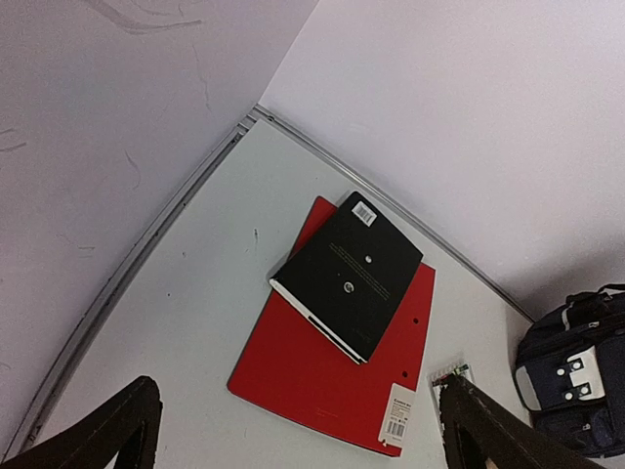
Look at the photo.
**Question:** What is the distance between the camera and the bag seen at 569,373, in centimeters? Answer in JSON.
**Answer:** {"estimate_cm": 42.2}

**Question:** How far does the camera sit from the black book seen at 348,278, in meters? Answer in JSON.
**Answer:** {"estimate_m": 0.424}

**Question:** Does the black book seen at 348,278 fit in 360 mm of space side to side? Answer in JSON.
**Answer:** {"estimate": true}

